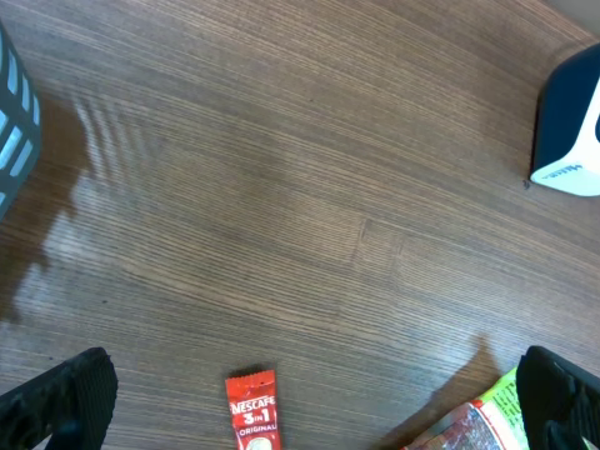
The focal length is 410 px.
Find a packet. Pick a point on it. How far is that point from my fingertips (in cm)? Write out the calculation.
Where the fingertips would meet: pixel (315, 369), depth ≈ 9.5 cm
Packet: pixel (249, 389), depth ≈ 28.4 cm
Ahead = object depth − fingertip depth = 28.4 − 9.5 = 18.9 cm
Right of the fingertips ≈ -4.8 cm
Down from the fingertips ≈ 8.1 cm
Distance = √(ahead² + right² + down²) = √(18.9² + (-4.8)² + 8.1²) = 21.1 cm
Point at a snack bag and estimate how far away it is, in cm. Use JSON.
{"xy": [483, 425], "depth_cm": 34.2}
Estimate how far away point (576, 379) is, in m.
0.08
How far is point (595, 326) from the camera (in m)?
0.39
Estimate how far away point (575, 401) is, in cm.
7.5
